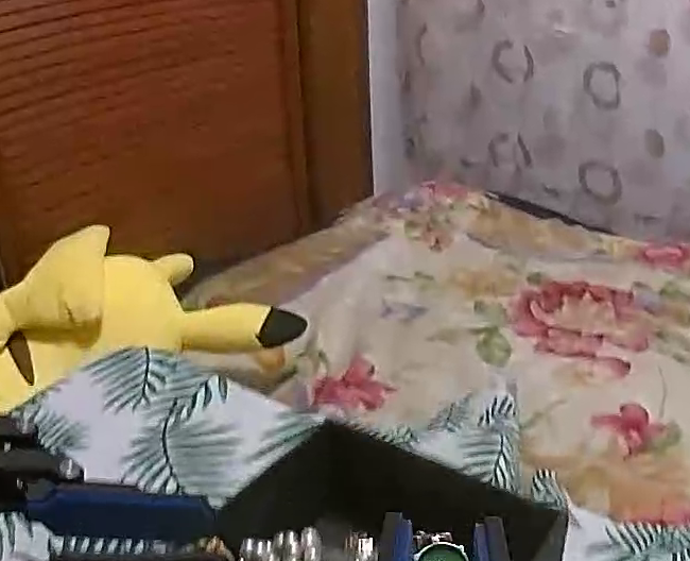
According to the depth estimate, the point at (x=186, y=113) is 118.3 cm from the camera.
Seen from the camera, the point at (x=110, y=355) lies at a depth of 50.5 cm.
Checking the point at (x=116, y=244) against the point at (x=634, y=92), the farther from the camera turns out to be the point at (x=634, y=92).
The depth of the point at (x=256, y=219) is 138.3 cm.
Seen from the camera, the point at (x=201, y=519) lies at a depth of 19.7 cm.
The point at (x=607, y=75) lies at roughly 184.0 cm from the camera.
